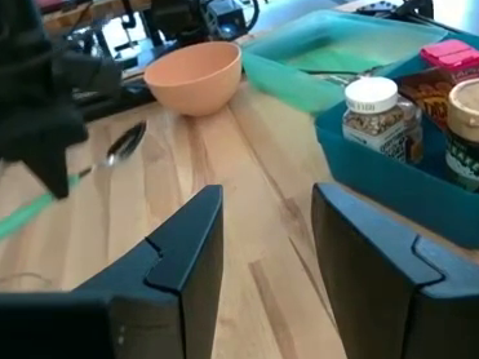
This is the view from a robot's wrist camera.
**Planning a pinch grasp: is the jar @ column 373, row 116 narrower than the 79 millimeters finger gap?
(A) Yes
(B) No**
A

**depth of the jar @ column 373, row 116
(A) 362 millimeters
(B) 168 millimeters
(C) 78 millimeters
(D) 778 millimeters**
A

